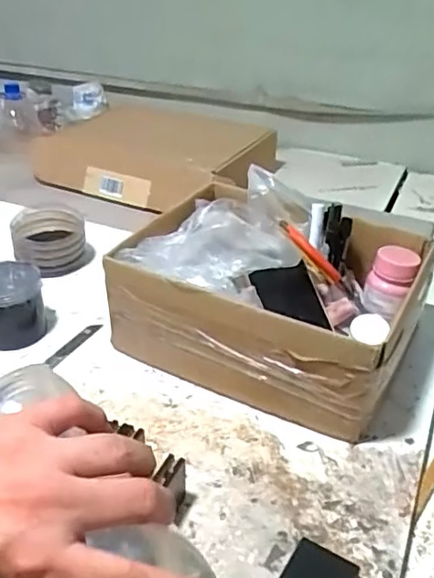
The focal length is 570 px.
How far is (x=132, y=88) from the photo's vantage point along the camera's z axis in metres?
1.465

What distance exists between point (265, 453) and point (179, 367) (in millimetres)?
145

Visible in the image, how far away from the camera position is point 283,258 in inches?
24.44

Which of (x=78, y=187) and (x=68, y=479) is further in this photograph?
(x=78, y=187)

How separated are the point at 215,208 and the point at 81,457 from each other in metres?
0.469

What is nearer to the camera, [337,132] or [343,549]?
[343,549]

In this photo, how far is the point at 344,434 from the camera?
1.860 ft

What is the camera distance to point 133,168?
104.8 cm

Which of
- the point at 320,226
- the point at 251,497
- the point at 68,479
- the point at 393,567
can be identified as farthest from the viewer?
the point at 320,226

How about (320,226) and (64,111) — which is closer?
(320,226)

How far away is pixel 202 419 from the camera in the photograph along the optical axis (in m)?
0.599

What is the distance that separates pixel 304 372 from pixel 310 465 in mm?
91

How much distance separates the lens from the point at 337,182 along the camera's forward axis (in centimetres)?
127.3

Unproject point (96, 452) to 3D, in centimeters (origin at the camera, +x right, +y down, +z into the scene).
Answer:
(-5.4, 7.4, 25.6)

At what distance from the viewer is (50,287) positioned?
86.7 cm

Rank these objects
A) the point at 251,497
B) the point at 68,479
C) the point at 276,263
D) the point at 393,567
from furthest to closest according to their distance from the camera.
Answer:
1. the point at 276,263
2. the point at 251,497
3. the point at 393,567
4. the point at 68,479

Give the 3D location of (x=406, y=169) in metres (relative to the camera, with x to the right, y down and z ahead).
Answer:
(0.410, -0.259, 1.230)

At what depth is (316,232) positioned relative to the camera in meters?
0.698

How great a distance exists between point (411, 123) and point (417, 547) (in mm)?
949

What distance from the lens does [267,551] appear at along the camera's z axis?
468 millimetres

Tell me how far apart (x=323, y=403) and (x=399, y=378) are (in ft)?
0.464

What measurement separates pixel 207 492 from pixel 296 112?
0.952 meters

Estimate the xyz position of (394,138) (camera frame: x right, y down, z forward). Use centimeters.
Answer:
(38.2, -32.4, 122.5)
